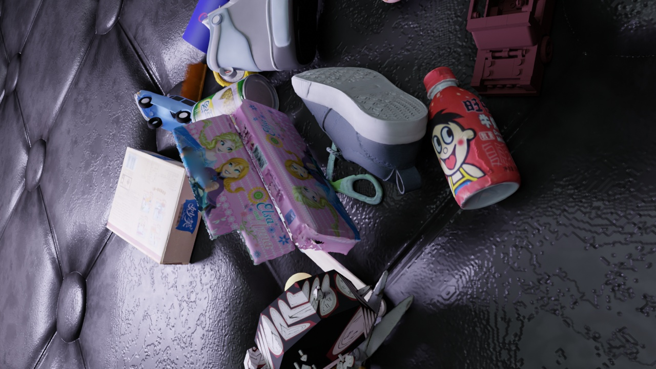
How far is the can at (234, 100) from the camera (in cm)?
68.0
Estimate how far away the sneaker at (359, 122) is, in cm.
52.1
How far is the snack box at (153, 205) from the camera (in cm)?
79.2
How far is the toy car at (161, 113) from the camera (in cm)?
76.3
